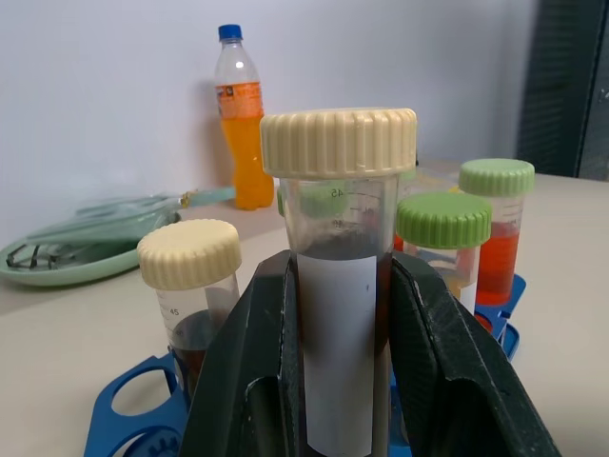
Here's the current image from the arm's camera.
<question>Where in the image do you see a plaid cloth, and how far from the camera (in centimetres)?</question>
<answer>not found</answer>
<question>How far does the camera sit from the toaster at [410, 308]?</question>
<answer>not in frame</answer>
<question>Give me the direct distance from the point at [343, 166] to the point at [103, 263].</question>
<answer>approx. 37 centimetres</answer>
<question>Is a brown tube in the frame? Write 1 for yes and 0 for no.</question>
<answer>1</answer>
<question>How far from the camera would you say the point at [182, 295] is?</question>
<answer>approx. 13 centimetres</answer>
